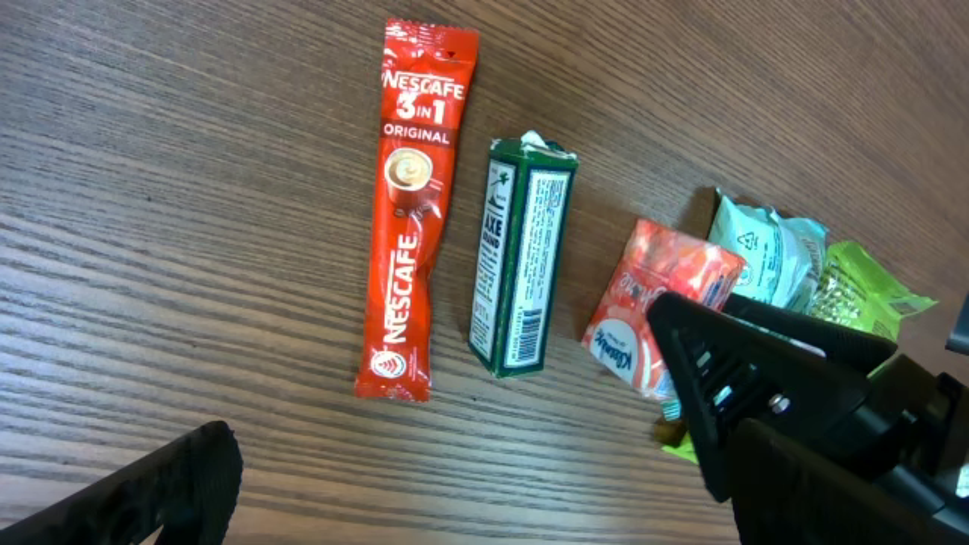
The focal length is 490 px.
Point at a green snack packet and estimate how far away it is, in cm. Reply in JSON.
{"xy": [863, 300], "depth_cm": 29.8}
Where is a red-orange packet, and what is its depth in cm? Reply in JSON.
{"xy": [429, 50], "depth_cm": 17.8}
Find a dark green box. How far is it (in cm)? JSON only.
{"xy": [530, 167], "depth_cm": 18.1}
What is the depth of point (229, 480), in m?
0.09
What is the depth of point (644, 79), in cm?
22.4
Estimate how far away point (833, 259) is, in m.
0.28
